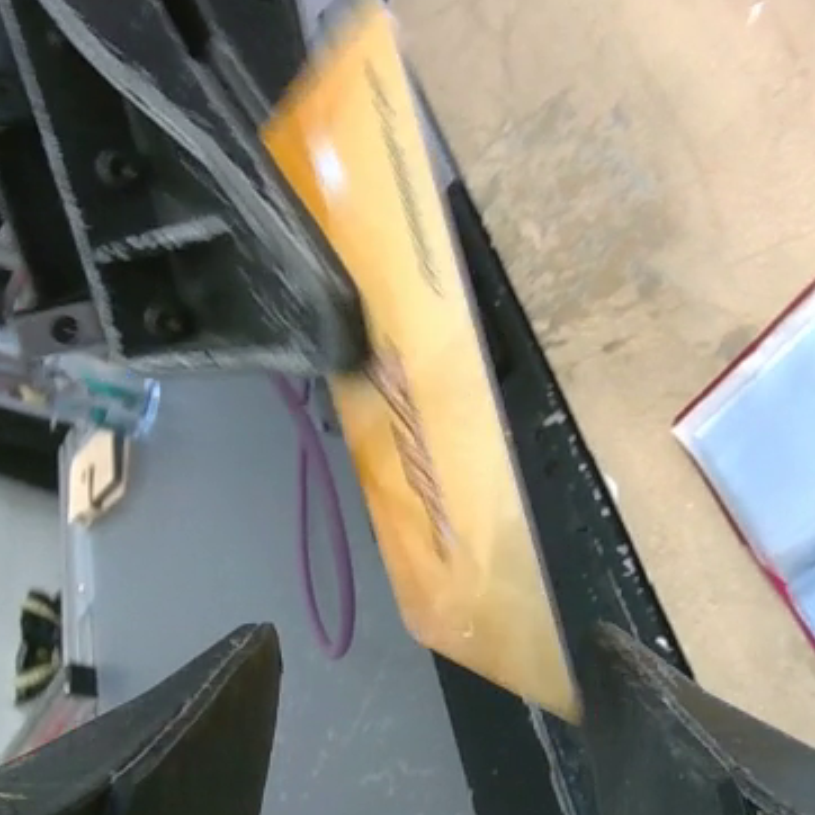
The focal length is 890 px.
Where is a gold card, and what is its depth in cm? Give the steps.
Pixel: (422, 415)
Opposite edges: (320, 52), (496, 683)
Size in pixels = sqrt((496 - 320)^2 + (683 - 52)^2) = 655 px
Real size ≈ 8.7 cm
Distance from the camera = focal length * real size / size in pixels = 890 * 8.7 / 655 = 11.8 cm
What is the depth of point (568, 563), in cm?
34.9
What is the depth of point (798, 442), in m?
0.27
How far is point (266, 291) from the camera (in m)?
0.14
